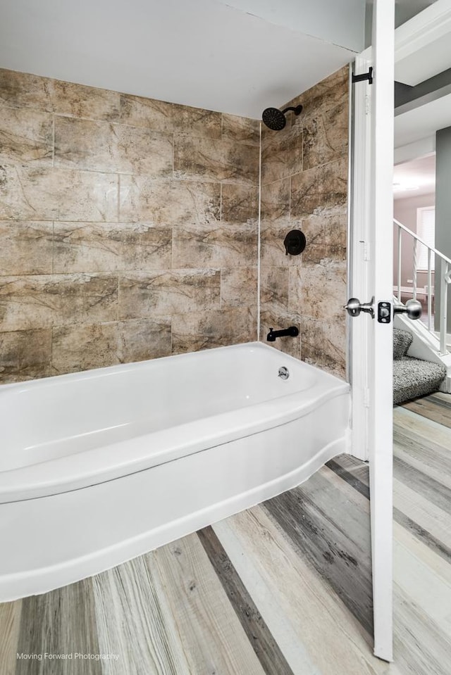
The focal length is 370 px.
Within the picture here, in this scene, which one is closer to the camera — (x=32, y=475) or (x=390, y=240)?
(x=390, y=240)

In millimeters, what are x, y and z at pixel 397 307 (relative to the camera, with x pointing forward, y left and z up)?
(1066, -500, 86)

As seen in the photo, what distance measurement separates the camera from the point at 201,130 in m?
2.47

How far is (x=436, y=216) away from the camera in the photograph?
4.33 m

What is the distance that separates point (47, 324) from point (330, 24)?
2.14 metres

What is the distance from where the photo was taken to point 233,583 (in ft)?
4.28

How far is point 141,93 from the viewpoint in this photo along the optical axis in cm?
224

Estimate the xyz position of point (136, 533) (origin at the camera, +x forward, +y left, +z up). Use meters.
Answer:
(1.42, 0.34, -0.76)

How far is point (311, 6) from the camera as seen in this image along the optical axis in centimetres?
170

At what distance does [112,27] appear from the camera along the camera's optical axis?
5.34 ft

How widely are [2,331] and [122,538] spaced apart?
1.36 metres

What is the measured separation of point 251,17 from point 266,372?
1.93m

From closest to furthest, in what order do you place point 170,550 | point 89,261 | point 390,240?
1. point 390,240
2. point 170,550
3. point 89,261

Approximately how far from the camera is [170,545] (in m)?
1.48

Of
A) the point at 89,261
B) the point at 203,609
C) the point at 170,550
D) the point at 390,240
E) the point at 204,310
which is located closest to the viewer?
the point at 390,240

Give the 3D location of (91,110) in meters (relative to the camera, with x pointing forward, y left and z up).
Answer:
(2.14, 0.78, 1.33)

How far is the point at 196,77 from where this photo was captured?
6.78 feet

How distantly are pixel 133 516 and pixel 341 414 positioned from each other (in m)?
1.26

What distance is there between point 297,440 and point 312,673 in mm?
919

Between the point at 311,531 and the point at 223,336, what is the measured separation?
4.98ft

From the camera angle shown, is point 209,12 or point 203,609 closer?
point 203,609

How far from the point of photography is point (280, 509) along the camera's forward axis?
168 centimetres

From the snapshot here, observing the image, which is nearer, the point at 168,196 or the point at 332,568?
the point at 332,568
